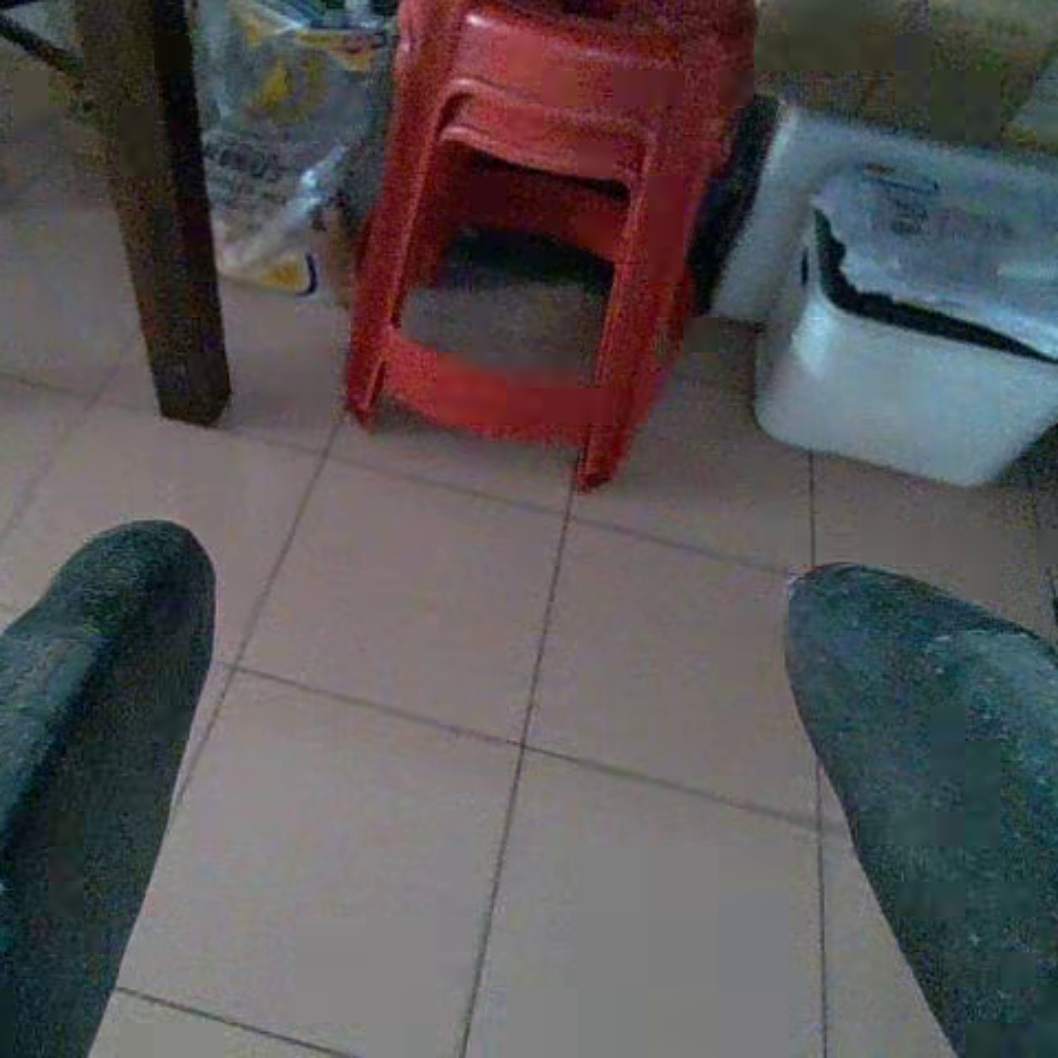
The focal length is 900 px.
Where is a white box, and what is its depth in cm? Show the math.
Location: (860, 386)
Edge pixels: (772, 316), (1022, 451)
Span in pixels = sqrt((1022 - 772)^2 + (451 - 316)^2) = 284 px
Actual span ≈ 31.0 cm
Depth = focal length * actual span / span in pixels = 900 * 31.0 / 284 = 98.2 cm
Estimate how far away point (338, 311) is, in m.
1.116
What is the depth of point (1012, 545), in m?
1.022
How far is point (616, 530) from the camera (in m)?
0.966
